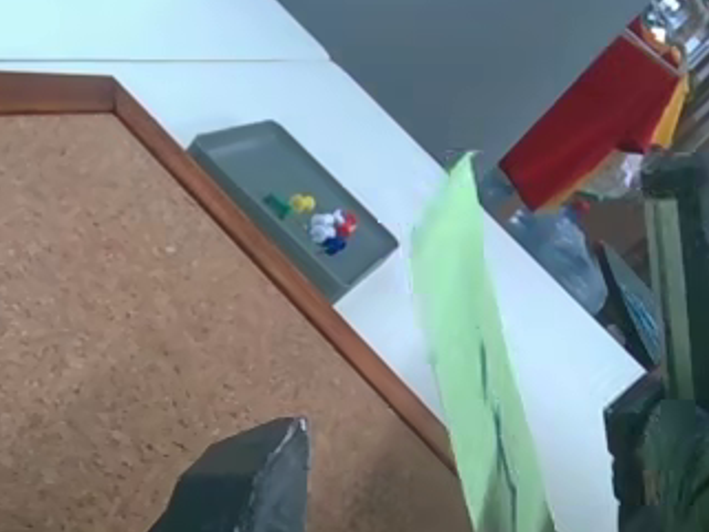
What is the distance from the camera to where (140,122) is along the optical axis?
1.126 feet

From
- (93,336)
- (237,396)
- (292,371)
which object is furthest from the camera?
(292,371)

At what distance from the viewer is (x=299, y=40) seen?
2.175 ft

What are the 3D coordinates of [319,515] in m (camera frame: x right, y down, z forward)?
(-0.010, 0.071, 0.241)

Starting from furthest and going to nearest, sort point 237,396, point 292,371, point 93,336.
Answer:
point 292,371 > point 237,396 > point 93,336

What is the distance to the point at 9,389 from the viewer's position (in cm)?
20.1

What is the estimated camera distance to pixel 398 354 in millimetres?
378

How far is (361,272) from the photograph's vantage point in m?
0.411

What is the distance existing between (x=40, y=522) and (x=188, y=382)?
0.241 feet

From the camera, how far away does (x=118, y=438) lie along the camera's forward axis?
21.2 cm

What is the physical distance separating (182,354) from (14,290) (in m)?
0.049

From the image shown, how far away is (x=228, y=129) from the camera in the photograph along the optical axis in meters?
0.406

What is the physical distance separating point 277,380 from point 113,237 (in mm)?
67

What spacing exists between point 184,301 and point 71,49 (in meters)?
0.163

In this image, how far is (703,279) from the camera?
5.04 inches

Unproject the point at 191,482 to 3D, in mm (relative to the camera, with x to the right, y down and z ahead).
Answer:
(-16, 21, 84)

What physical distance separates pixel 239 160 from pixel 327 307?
0.350 feet

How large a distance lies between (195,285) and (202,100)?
0.183m

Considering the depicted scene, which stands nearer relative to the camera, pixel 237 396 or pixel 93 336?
pixel 93 336

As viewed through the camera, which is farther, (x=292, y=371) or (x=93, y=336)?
(x=292, y=371)

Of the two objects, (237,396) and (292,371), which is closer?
(237,396)

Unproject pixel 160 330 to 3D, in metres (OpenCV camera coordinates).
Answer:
(-0.056, 0.019, 0.257)

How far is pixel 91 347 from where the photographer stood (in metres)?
0.230
